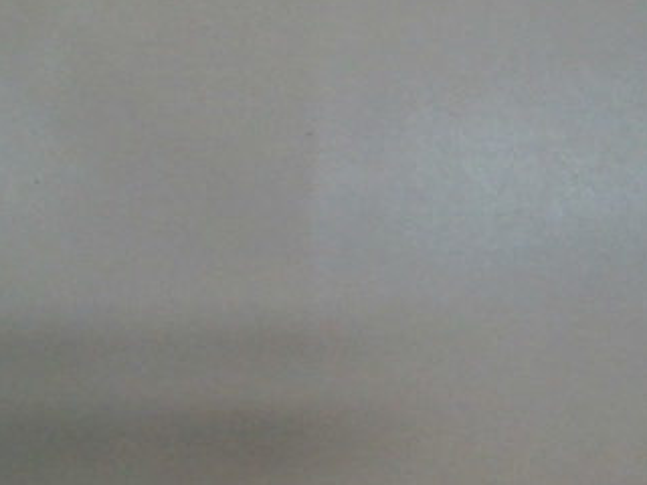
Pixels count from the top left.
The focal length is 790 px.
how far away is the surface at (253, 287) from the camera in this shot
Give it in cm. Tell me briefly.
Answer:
Roughly 65.2 centimetres.
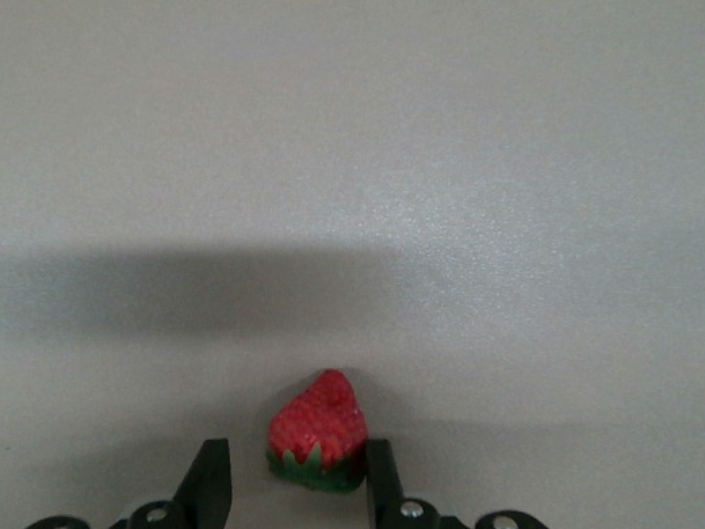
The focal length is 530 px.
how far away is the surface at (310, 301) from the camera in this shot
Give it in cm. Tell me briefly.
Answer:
Roughly 16.5 centimetres.
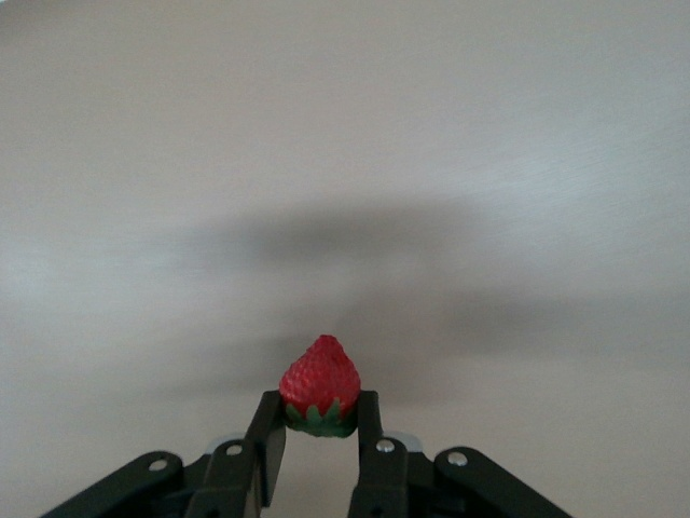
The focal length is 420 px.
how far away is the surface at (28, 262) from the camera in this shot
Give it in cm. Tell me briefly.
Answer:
Roughly 28.2 centimetres.
